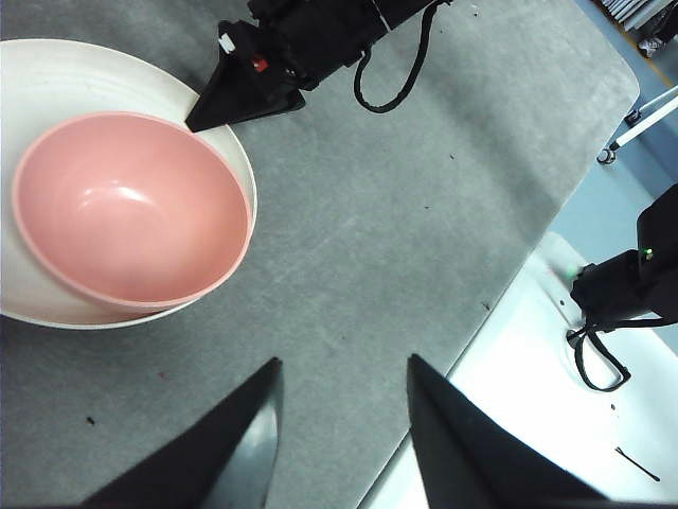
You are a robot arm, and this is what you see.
### Hey, in this wrist-cam shot, is the white plate located at (64, 69) down or up from the red bowl located at (128, 212)?
up

### In this image, should the gripper shift left or right to widen the gap between itself and the red bowl located at (128, 212)?
right

### In the camera image, which side of the white plate located at (64, 69) is the gripper on: left or right?
right

### Does 29 cm of forward motion overshoot the red bowl located at (128, 212), in terms of where the gripper's fingertips end up? Reply YES or NO.
YES.

